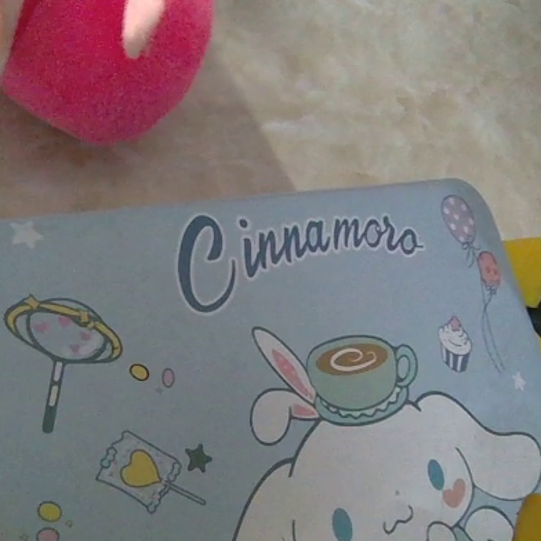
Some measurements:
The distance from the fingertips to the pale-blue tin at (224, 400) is 30 millimeters.
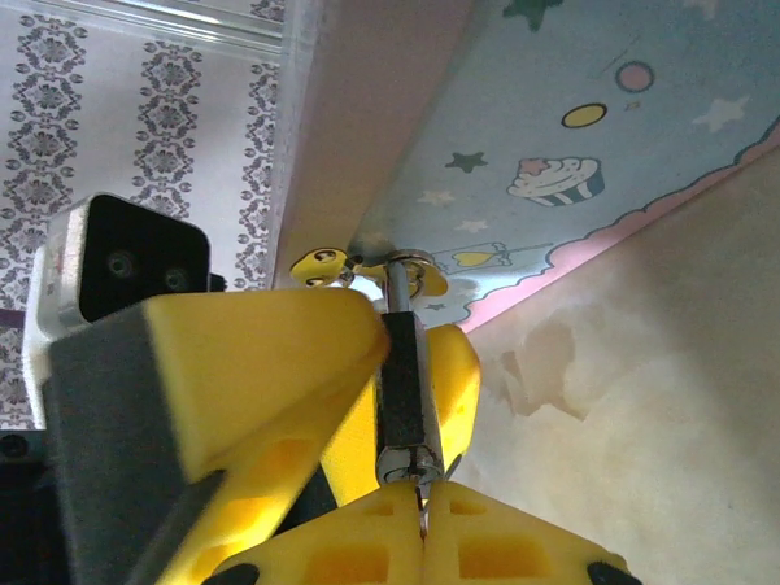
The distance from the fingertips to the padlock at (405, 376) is 24 millimeters.
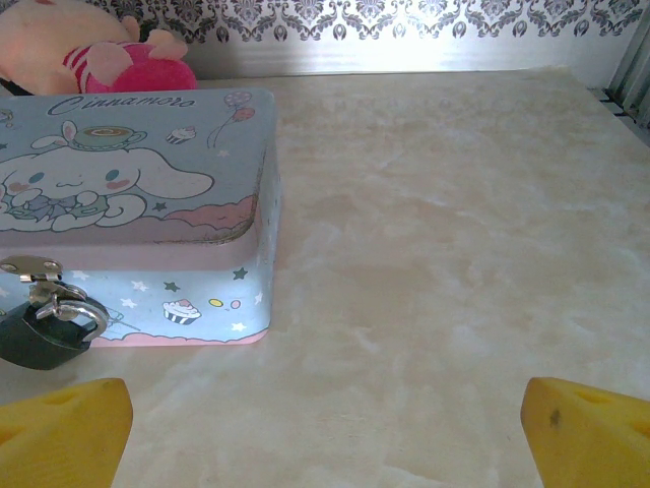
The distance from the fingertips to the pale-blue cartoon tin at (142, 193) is 122 millimeters.
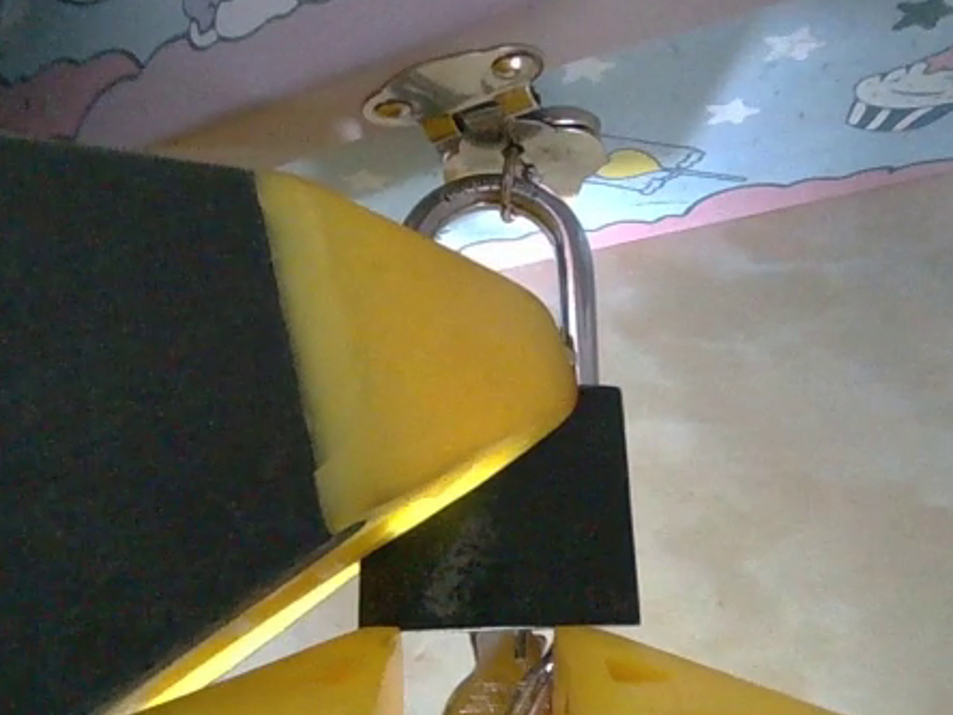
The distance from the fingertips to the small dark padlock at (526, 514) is 18 millimeters.
